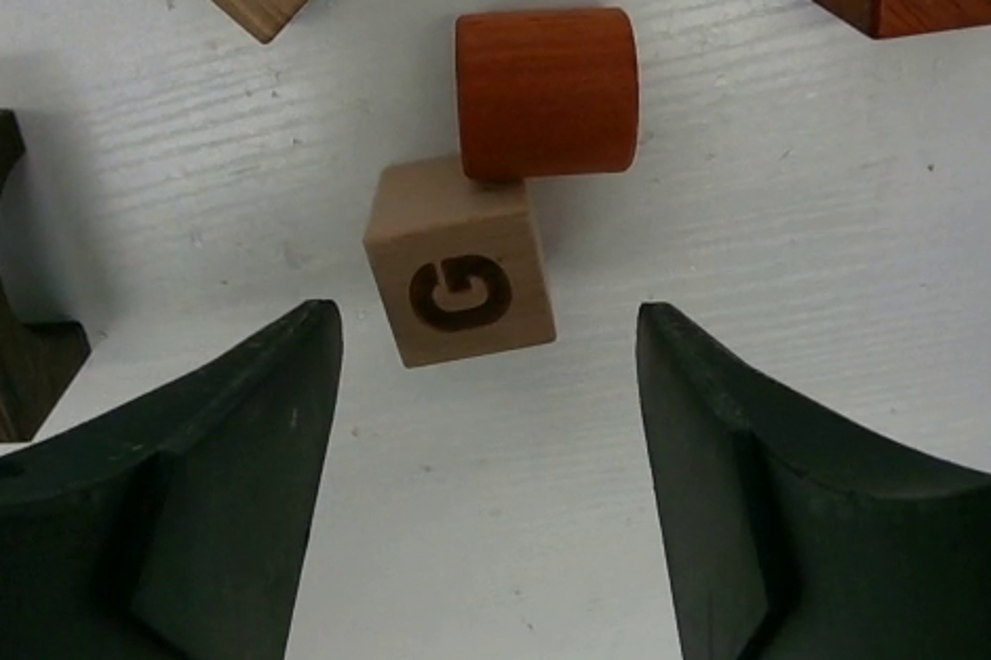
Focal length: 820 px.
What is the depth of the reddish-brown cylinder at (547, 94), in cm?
13.3
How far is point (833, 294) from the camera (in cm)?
18.9
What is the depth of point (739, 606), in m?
0.08
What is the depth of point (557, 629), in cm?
23.8
